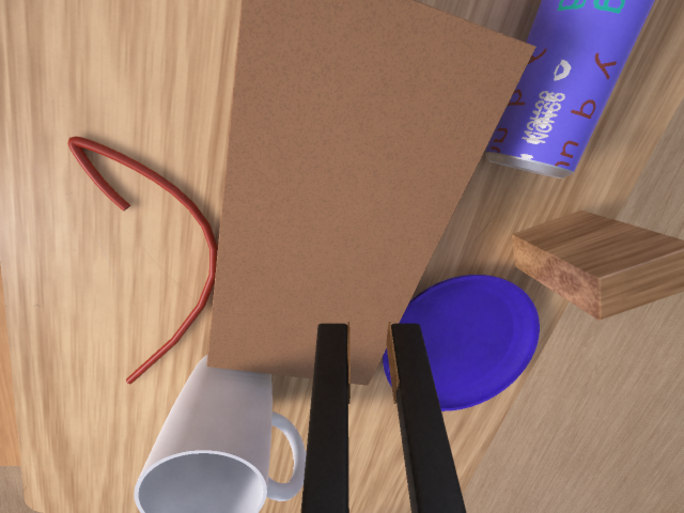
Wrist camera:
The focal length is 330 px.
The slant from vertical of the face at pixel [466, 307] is 90 degrees.
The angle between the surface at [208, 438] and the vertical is 0 degrees.
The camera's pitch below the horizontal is 67 degrees.
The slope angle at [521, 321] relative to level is 23 degrees.
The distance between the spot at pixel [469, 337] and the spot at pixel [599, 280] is 12.3 cm.
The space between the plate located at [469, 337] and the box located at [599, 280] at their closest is 1.2 cm.
